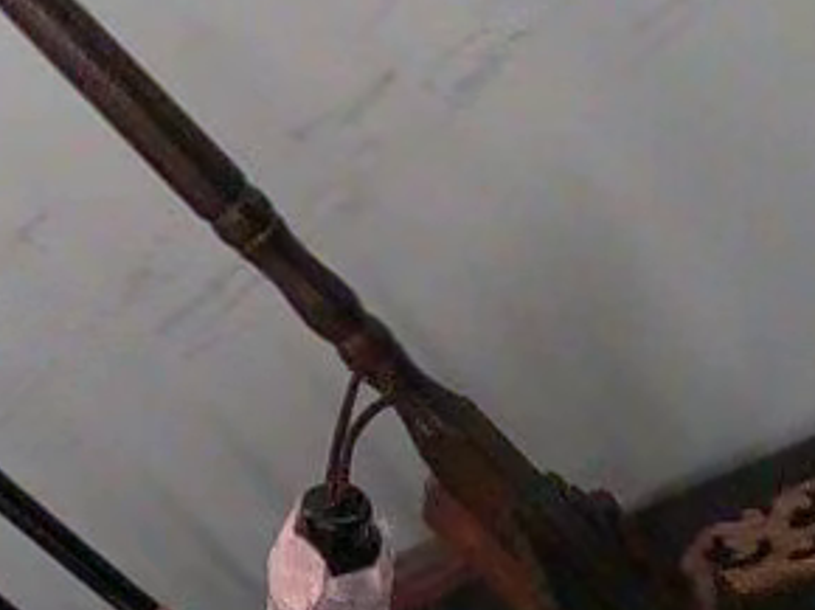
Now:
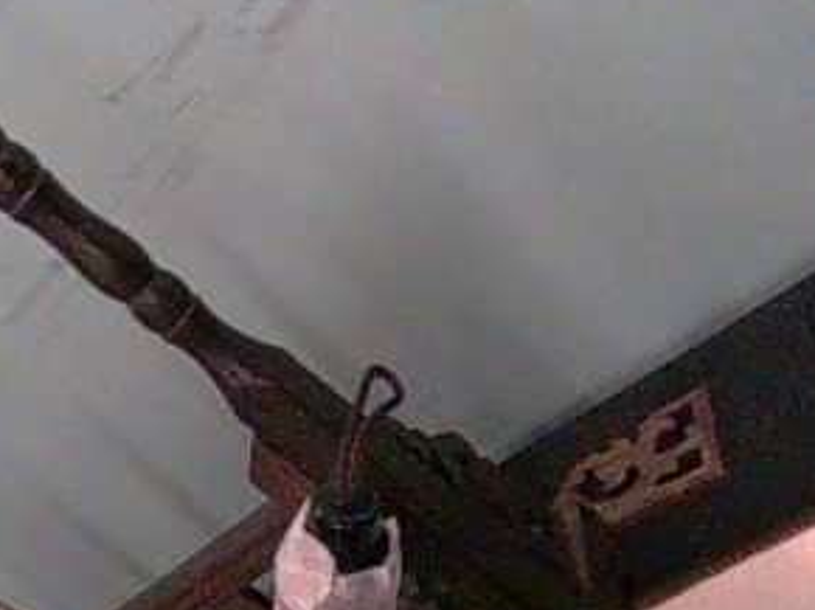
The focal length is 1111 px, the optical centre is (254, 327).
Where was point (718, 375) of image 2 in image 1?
out of view
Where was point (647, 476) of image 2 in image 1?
[780, 550]
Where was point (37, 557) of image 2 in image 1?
[151, 557]
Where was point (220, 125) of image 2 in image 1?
[397, 169]
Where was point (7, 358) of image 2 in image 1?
[154, 366]
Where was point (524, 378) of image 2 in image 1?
[656, 438]
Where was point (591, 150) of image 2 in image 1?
[757, 229]
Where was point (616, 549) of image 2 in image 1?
out of view
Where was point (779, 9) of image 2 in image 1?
out of view
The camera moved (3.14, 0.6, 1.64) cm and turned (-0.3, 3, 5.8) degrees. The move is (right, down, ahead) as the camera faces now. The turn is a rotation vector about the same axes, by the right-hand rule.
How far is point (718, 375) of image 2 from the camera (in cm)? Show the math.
Match in image 1: out of view, so can't triangulate
Depth by eye: about 33.5 cm
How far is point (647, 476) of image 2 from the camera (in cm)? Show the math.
Match in image 1: (780, 550)
Lens distortion: small
Corrected for the turn = (780, 550) rotated by (0.3, -3, -5.8) degrees = (729, 489)
Shift in x = 729 - 647 = 82 px
Pixels from centre = 729 - 254 = 475 px
Depth = (focal length * move right - pixels from centre * move ahead) / shift = (1111 * 3.14 - 475 * 1.64) / 82 = (3488.54 - 779) / 82 = 2709.54 / 82 = 33.0 cm
